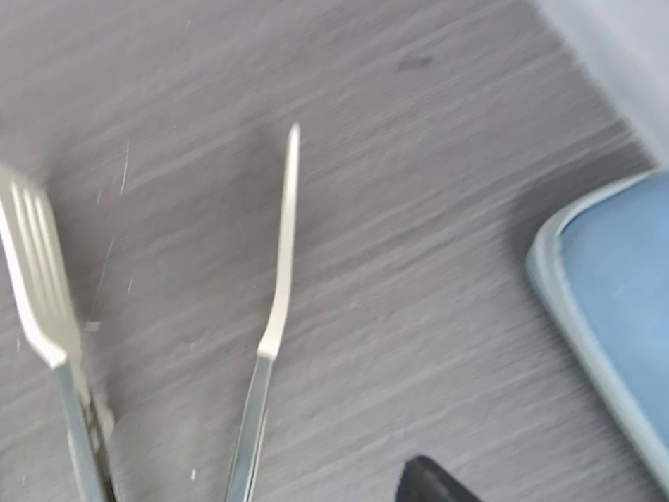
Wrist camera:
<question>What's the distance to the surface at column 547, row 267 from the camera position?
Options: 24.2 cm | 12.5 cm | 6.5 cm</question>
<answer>24.2 cm</answer>
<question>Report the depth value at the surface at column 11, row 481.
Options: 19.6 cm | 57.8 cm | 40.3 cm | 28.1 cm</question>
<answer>19.6 cm</answer>
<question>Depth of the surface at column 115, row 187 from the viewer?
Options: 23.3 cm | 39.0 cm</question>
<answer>23.3 cm</answer>
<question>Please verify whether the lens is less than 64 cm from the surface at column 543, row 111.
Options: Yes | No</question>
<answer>Yes</answer>
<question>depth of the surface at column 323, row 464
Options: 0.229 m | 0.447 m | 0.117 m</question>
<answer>0.229 m</answer>
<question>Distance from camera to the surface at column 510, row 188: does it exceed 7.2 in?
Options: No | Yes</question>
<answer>Yes</answer>
